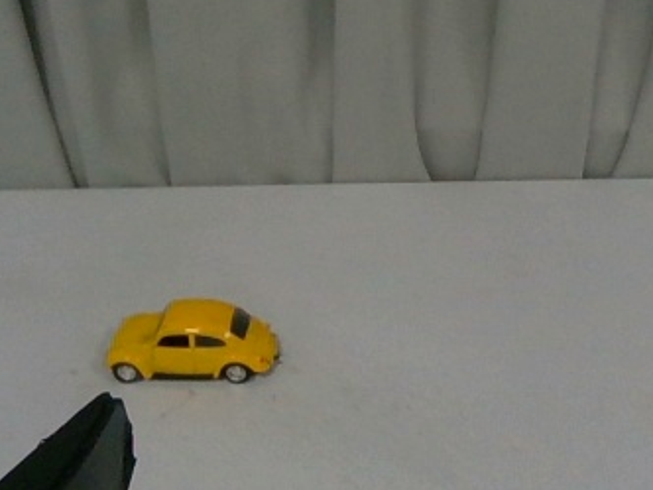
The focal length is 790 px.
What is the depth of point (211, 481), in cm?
42.2
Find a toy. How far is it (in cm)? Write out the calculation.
Position in the image: (199, 337)
Edges: (115, 339), (278, 342)
Apparent size = √((278 - 115)² + (342 - 339)²) = 163 px
True size ≈ 9.9 cm
Depth = focal length · true size / apparent size = 790 · 9.9 / 163 = 48.0 cm
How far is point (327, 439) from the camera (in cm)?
44.6
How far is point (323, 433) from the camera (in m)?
0.450
